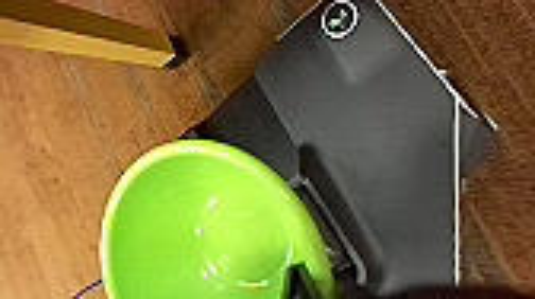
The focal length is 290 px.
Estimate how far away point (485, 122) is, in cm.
38.2
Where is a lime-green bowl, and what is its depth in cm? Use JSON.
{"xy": [211, 224], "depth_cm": 16.4}
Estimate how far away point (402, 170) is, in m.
0.392
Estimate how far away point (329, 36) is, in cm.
43.7
